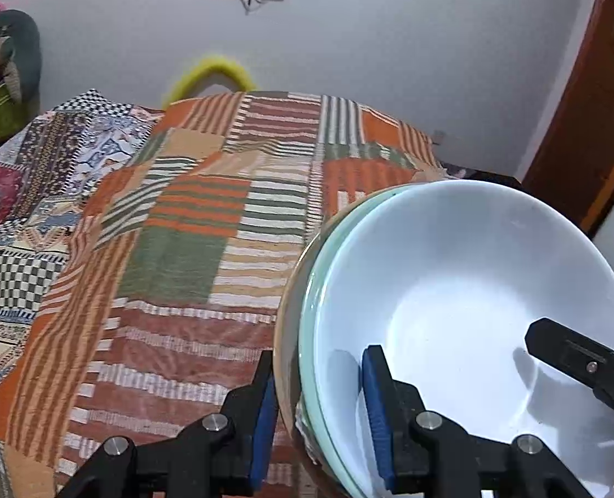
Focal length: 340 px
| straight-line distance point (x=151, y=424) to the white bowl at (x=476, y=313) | 0.236 metres. |
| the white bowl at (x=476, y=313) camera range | 0.143 metres. |
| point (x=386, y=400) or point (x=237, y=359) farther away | Point (x=237, y=359). |
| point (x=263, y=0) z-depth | 1.153 metres. |
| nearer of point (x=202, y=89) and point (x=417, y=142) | Point (x=417, y=142). |
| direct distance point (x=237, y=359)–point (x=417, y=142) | 0.767 metres. |
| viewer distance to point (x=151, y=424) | 0.212 metres. |
